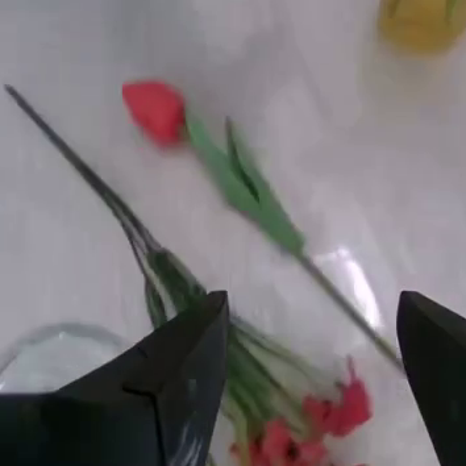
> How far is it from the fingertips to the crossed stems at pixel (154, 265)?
7.2 in.
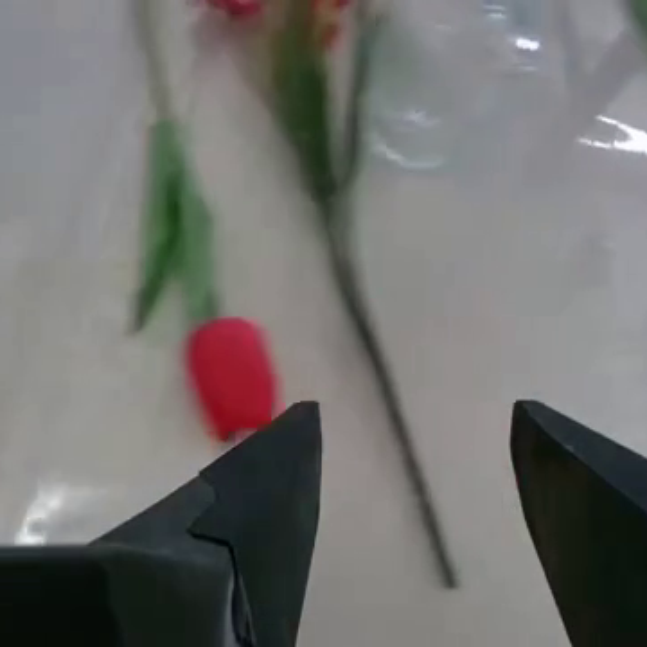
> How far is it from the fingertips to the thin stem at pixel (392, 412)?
5.8 in.
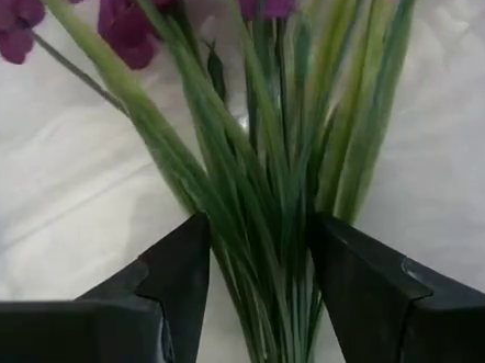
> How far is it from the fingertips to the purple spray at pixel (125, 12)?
3.2 in.
